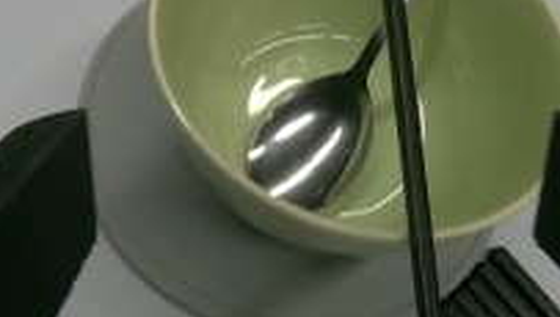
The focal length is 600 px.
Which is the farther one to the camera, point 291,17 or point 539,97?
point 291,17

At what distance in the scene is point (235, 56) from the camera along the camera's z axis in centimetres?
21.2

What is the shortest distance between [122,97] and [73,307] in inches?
2.92

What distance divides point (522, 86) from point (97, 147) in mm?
141

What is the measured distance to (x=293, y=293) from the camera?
195mm

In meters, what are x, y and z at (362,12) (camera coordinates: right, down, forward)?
(0.031, -0.055, 0.222)

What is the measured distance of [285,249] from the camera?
200mm

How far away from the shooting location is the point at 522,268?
21.2 cm

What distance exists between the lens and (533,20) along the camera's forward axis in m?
0.185

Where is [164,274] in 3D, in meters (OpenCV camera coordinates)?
(-0.037, 0.036, 0.191)

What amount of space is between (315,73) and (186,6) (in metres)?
0.063

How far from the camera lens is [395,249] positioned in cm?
14.6

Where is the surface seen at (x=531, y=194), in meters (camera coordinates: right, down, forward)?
(0.061, 0.008, 0.149)

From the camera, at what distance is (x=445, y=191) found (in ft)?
0.651

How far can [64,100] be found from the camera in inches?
8.56

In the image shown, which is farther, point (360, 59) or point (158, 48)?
point (360, 59)

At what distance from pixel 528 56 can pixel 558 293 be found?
8.5cm

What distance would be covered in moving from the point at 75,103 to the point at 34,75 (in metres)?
0.020

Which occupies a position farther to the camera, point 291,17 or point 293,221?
point 291,17

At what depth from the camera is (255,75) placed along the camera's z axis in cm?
21.8

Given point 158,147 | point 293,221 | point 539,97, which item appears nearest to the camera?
point 293,221

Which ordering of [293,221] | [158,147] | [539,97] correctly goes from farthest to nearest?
[158,147], [539,97], [293,221]

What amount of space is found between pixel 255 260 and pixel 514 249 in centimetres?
9.4
